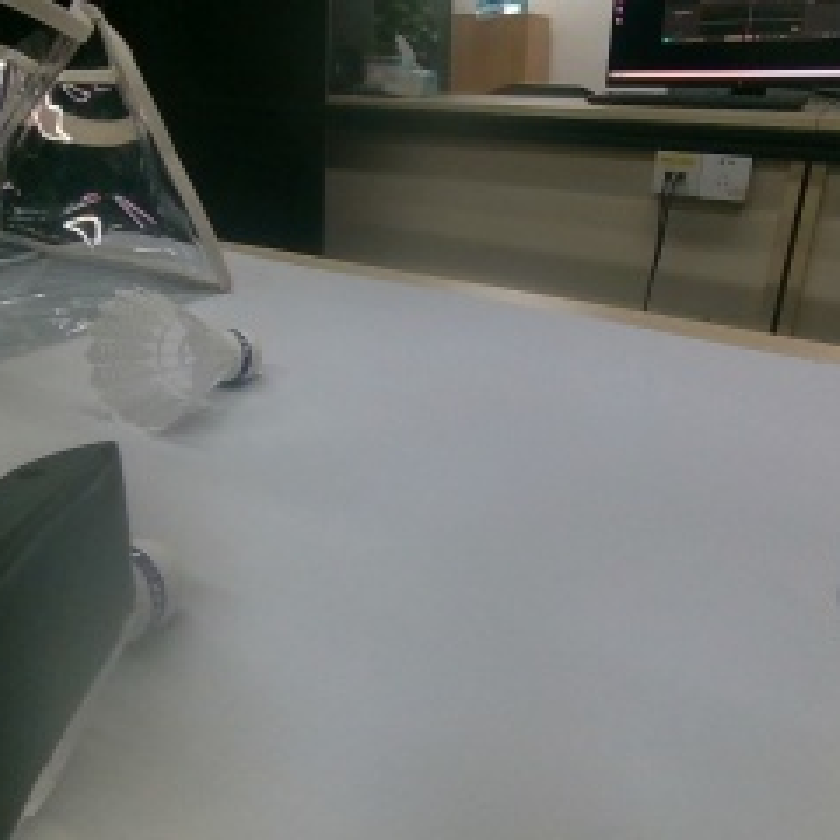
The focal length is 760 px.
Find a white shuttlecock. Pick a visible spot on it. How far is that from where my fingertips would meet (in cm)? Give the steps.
Where the fingertips would meet: at (475, 463), depth: about 11.2 cm
White shuttlecock: at (166, 358), depth: about 32.2 cm
Ahead = object depth - fingertip depth = 32.2 - 11.2 = 21.0 cm
Right of the fingertips: about -11.4 cm
Down from the fingertips: about -3.2 cm
Straight-line distance = sqrt(ahead^2 + right^2 + down^2) = sqrt(21.0^2 + (-11.4)^2 + (-3.2)^2) = 24.1 cm
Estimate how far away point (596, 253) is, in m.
1.138
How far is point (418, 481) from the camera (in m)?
0.293
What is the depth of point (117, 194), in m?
0.465
